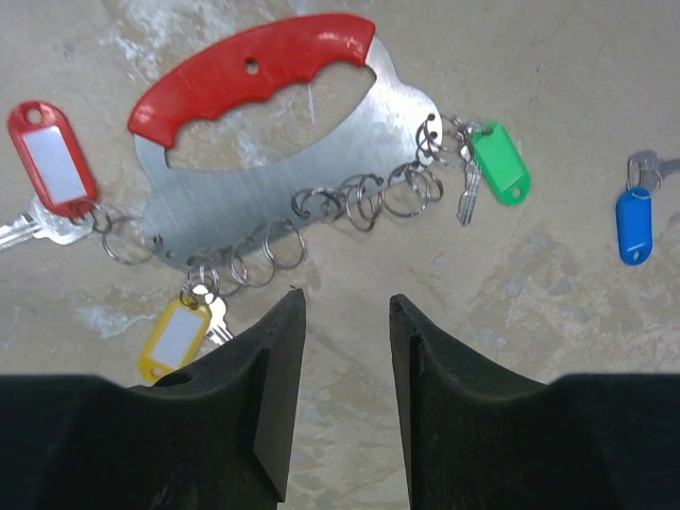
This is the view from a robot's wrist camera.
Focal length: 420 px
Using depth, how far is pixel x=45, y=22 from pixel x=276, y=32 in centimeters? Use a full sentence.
Pixel x=276, y=32 lies at a distance from pixel x=45, y=22 of about 9 cm.
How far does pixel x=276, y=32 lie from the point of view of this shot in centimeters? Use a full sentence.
From the lens, pixel x=276, y=32 is about 18 cm away.
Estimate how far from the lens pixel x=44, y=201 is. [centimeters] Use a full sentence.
In this image, the depth of pixel x=44, y=201 is roughly 18 cm.
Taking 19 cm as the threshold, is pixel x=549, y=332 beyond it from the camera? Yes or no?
yes
